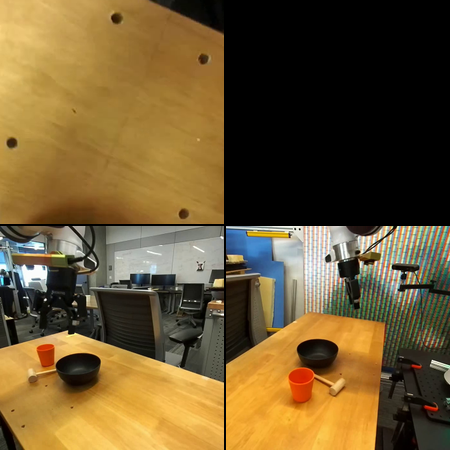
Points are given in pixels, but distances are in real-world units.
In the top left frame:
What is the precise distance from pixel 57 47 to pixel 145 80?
7.8 cm

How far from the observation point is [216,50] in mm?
423

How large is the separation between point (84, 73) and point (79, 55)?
0.015 meters

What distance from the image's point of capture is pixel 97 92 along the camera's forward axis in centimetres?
40.0

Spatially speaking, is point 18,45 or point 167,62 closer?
point 18,45

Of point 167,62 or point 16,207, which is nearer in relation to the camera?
point 16,207

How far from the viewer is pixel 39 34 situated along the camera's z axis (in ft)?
1.274

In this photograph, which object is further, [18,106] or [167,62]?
[167,62]

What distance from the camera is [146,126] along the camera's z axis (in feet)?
1.345

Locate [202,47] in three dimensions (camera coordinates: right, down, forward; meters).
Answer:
(0.074, -0.053, 0.420)

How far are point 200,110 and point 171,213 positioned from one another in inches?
3.59

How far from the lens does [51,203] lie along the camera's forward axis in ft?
1.285

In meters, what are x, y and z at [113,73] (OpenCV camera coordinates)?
(0.000, -0.031, 0.403)

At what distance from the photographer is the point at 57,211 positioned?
393mm

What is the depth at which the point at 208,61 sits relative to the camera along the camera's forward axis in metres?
0.422

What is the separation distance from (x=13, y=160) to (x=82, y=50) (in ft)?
0.349

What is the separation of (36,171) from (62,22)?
0.123 metres

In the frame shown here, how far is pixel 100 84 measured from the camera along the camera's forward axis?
1.314 ft

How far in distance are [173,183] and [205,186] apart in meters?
0.029

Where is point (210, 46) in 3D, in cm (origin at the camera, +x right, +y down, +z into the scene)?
(8.0, -5.4, 42.2)

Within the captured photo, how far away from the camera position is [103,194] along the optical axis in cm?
40.2
